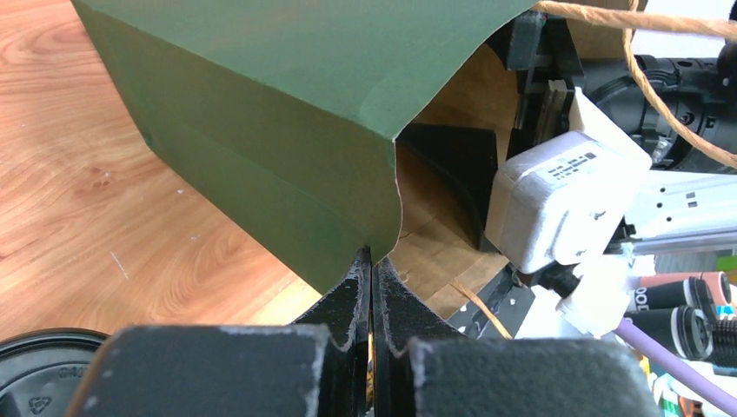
> Distance of the paper bag @ (287, 104) from camera < 7.9cm?
No.
> Determine whether the surface at (610, 203) is positioned farther from the camera than the surface at (88, 322).
No.
> the depth at the surface at (293, 136)? Tell me briefly.
The camera is 12.2cm from the surface at (293, 136).
> What's the camera depth reading for the surface at (614, 122)? Tell me briefly.
Around 17.3cm.
> Please report the distance between the lens and the surface at (63, 146). Tell me briefly.
Roughly 26.9cm from the viewpoint.
> In this picture, how far from the camera is the surface at (364, 66)? Tell me briefly.
Roughly 10.7cm.
> how far the surface at (282, 110) from the paper bag @ (287, 104)
Tell me briefly.
Roughly 0.4cm.
> What's the depth to the surface at (282, 110)? Tell me briefly.
Around 11.7cm.
